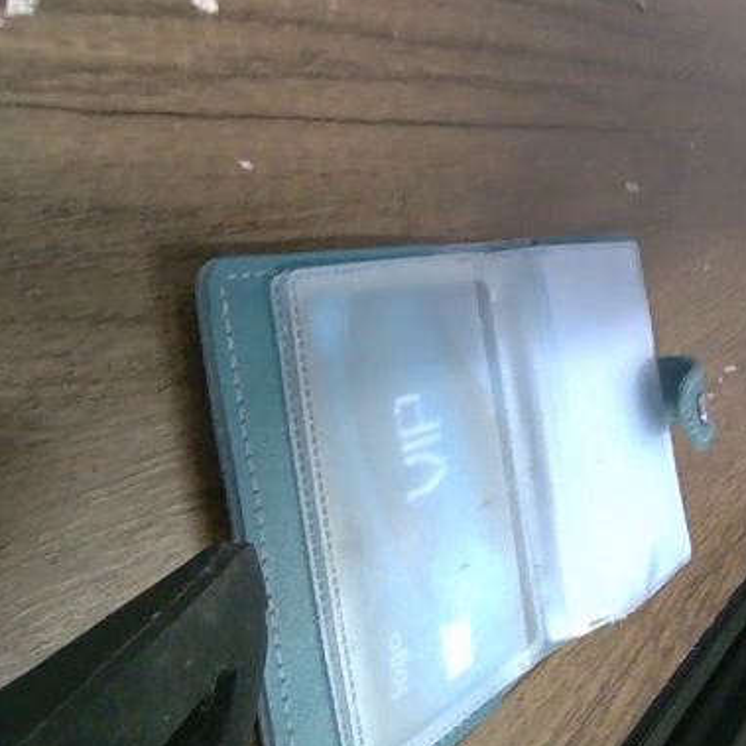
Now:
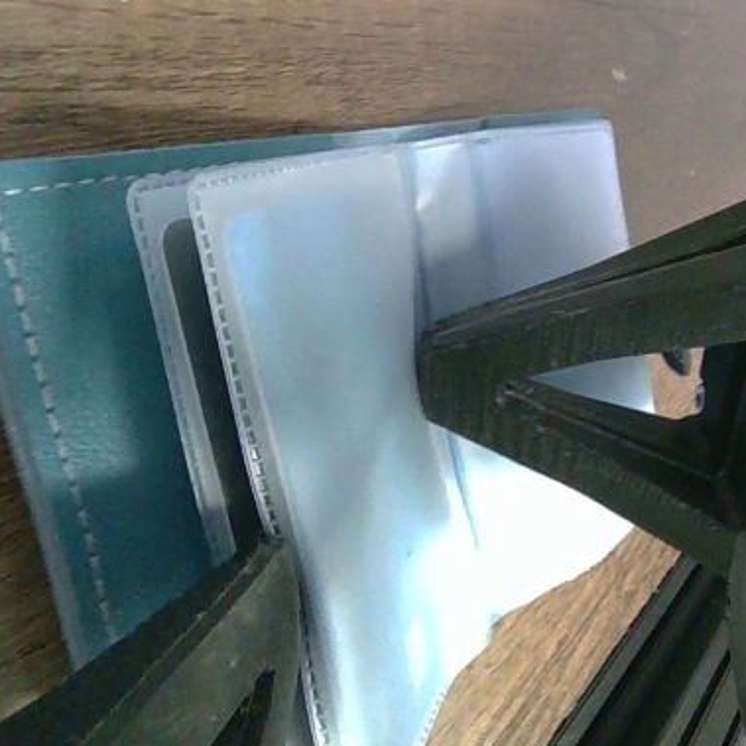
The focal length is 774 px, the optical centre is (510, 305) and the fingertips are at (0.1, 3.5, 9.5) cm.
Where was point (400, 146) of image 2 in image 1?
[472, 254]
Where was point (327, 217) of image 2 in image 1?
[409, 300]
